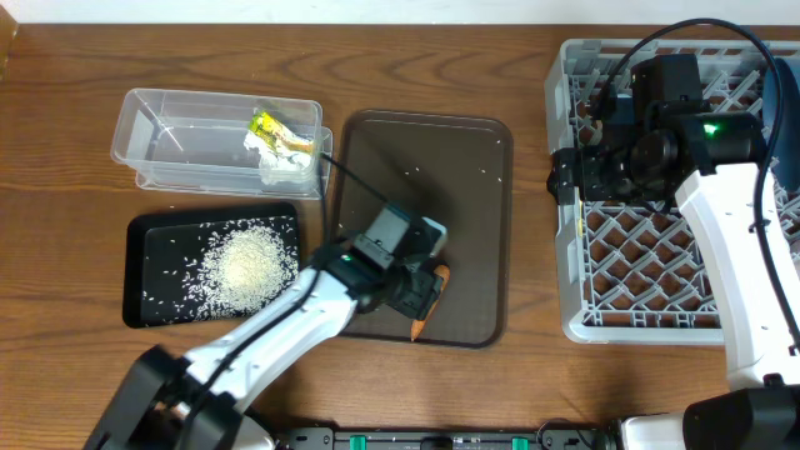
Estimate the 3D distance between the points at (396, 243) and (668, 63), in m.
0.33
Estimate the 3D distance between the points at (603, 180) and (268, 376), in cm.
42.6
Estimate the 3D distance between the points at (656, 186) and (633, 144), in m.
0.06
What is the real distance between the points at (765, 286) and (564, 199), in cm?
27.2
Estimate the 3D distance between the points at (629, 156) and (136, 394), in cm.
52.3
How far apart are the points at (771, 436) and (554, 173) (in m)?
0.39
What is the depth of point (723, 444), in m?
0.43
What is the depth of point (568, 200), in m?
0.68
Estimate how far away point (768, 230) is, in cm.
44.6
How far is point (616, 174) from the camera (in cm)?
62.8
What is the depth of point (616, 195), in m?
0.66
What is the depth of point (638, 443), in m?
0.65
